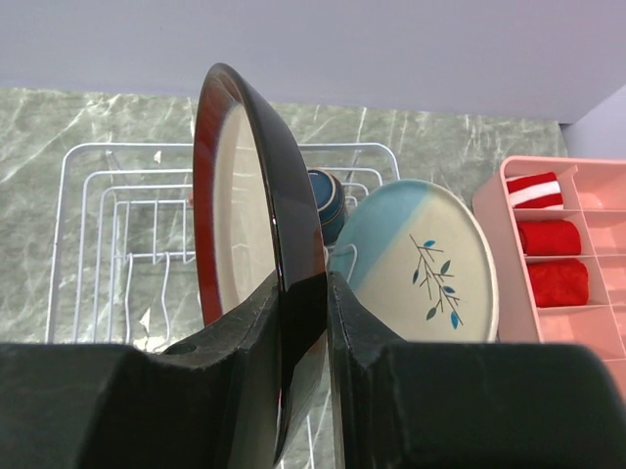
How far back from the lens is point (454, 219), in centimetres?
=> 30.1 cm.
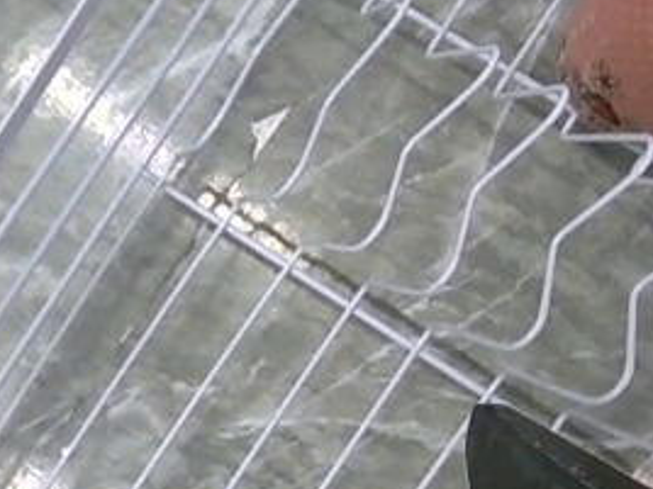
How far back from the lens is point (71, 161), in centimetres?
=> 41.3 cm.
